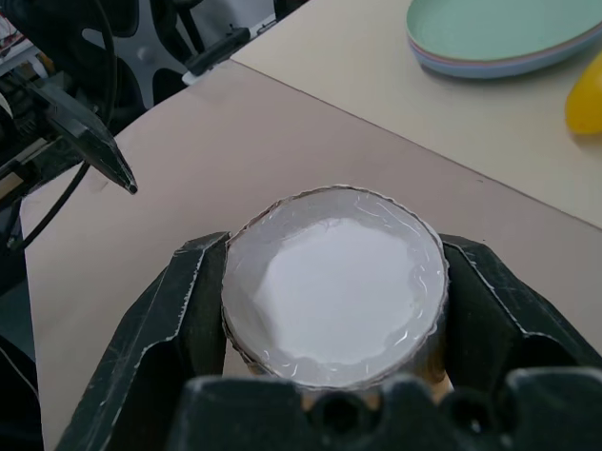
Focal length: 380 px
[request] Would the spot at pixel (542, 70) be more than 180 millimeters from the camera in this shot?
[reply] yes
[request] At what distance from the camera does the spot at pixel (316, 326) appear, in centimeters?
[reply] 8.3 centimeters
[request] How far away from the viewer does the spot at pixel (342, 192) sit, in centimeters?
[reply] 10.2 centimeters
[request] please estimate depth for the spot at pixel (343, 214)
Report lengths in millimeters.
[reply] 98 millimeters
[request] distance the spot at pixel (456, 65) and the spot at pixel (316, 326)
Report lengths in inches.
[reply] 13.1 inches
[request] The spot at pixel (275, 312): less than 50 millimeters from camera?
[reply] no
